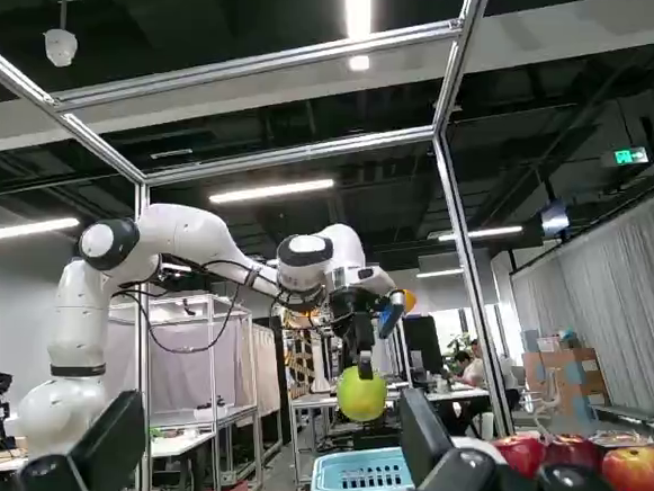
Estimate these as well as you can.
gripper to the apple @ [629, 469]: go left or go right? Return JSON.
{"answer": "right"}
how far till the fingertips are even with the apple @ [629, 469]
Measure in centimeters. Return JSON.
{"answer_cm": 23.5}
